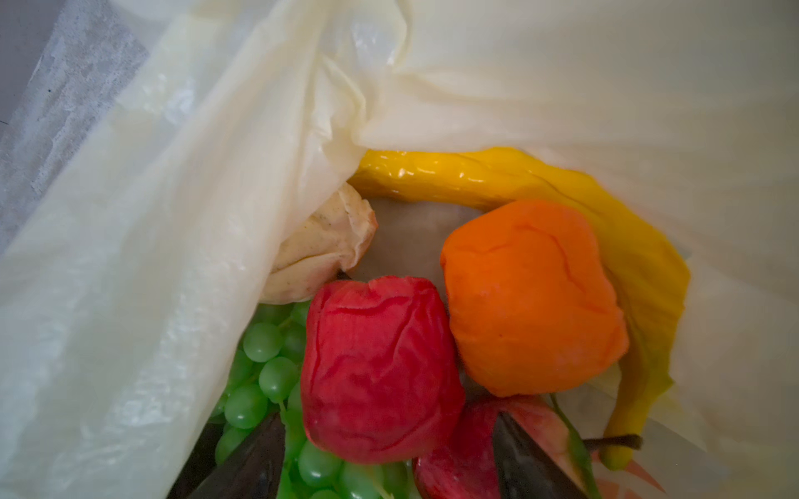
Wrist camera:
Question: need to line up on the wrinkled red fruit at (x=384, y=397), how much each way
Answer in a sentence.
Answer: Along its own axes, the gripper should go toward the wrinkled red fruit at (x=384, y=397) by 2 millimetres to the left and 12 millimetres up.

